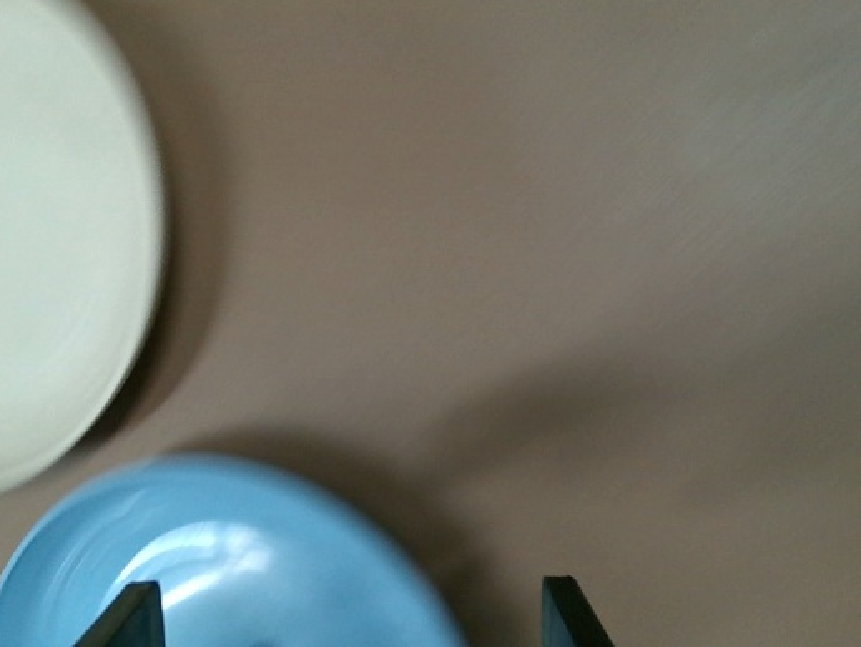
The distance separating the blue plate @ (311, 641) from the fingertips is 8 centimeters.
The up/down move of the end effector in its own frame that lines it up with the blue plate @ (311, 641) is 5 centimeters down.
